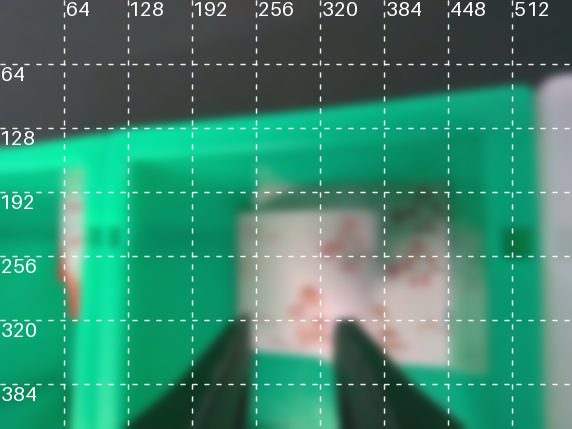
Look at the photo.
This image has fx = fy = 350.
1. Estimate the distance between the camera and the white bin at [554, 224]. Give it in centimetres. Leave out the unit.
7.1
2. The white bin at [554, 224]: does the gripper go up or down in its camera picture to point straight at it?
up
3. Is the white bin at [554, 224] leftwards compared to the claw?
nope
